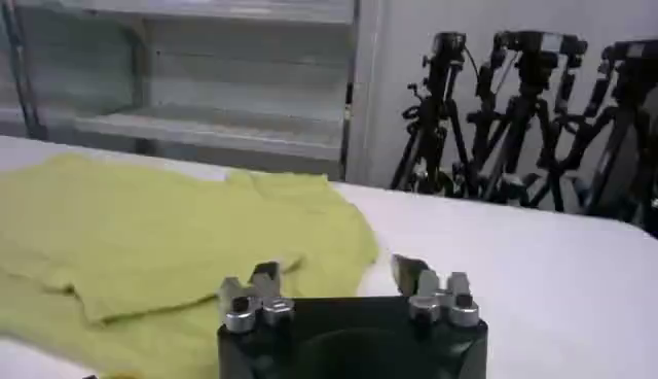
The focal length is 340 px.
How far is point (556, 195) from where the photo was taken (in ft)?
3.558

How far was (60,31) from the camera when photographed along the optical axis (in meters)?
1.043

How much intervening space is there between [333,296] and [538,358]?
14.9 cm

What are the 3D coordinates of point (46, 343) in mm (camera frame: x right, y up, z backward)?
(-179, -92, -211)

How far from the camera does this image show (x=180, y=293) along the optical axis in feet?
0.861

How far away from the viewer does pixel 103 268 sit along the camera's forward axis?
28.3cm

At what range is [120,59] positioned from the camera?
128.2cm

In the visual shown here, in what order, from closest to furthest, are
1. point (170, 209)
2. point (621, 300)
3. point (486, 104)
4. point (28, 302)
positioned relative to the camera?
point (28, 302) → point (621, 300) → point (170, 209) → point (486, 104)

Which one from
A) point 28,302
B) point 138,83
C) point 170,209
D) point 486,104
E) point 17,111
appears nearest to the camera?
point 28,302

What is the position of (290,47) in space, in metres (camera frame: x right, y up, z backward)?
(-0.157, 0.544, -1.249)

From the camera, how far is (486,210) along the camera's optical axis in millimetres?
467

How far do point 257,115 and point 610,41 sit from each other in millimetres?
1352

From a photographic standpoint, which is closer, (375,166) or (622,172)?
(622,172)

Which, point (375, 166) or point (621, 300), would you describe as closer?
point (621, 300)

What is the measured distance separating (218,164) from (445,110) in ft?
3.097

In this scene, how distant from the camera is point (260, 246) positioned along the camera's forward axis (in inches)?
13.32

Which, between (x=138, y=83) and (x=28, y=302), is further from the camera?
(x=138, y=83)

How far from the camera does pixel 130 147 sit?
1393mm

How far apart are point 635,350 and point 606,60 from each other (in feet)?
3.777

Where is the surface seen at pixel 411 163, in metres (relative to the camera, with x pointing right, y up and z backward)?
(0.236, 0.099, -1.023)

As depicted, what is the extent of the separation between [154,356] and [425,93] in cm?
103.5

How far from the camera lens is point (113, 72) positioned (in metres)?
1.259

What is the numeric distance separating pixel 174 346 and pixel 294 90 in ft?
3.901
